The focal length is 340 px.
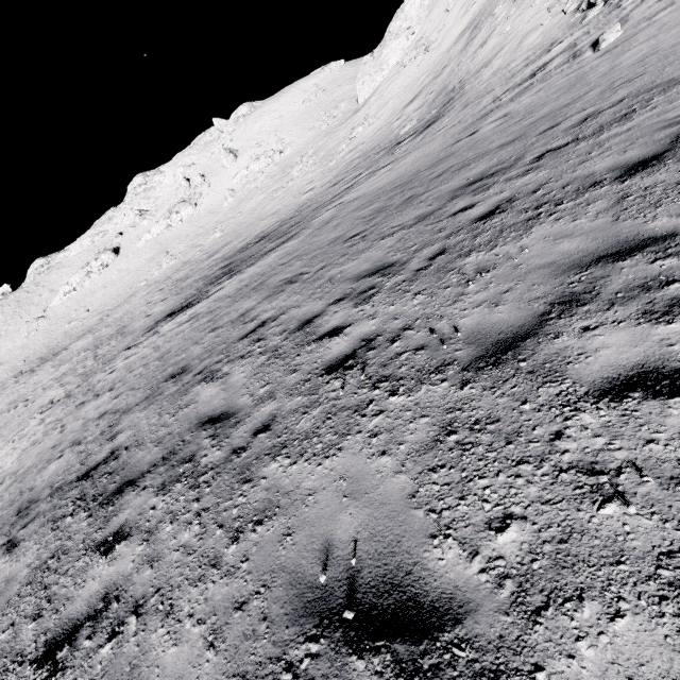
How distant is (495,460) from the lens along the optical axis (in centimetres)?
248

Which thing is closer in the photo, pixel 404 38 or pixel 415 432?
pixel 415 432

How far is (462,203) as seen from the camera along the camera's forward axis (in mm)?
7664

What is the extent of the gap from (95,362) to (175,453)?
81.2 feet

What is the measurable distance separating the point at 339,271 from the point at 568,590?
729cm

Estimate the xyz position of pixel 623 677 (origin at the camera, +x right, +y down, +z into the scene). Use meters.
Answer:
(1.21, 1.44, 1.45)

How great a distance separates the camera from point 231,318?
1070 centimetres

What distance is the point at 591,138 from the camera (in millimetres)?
6801

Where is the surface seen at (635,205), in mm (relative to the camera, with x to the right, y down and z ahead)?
(3614, -1641, 4152)

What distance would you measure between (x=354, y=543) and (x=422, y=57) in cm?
4412

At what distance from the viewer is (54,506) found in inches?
252

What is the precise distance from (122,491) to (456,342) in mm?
5361

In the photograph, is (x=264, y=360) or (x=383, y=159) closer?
(x=264, y=360)

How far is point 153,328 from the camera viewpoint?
68.0ft

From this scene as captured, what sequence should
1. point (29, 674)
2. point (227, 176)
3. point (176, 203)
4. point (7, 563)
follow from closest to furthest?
point (29, 674), point (7, 563), point (227, 176), point (176, 203)

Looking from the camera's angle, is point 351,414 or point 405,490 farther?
point 351,414

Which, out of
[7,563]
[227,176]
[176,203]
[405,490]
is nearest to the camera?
[405,490]

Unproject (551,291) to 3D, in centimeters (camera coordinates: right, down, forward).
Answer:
(230, -52, 368)

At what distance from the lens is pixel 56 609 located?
3.82 meters

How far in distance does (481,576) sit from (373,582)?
0.70m

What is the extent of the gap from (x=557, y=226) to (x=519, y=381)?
118 inches

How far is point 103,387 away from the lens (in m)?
15.0

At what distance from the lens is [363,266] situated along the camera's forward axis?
765 centimetres
